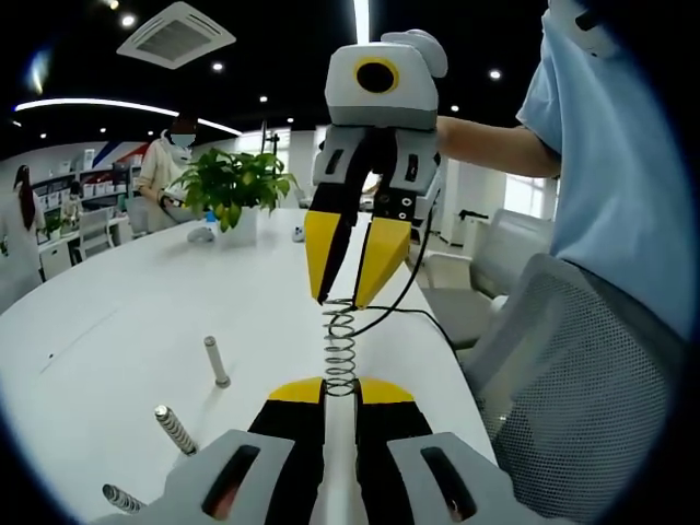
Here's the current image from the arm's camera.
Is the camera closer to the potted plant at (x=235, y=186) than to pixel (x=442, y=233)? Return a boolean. True
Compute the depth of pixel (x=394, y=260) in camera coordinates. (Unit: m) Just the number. 0.110
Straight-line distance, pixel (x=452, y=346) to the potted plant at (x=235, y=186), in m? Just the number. 0.667
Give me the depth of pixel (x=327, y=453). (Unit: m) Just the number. 0.142
